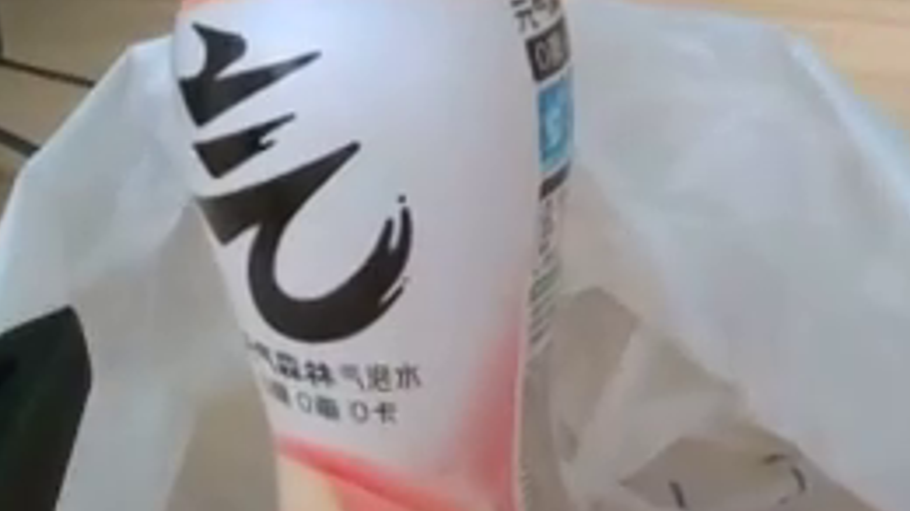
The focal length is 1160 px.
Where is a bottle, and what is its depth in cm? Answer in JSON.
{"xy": [372, 40], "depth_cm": 16.2}
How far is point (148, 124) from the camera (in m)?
0.269
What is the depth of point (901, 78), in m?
0.441
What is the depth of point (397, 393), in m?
0.191
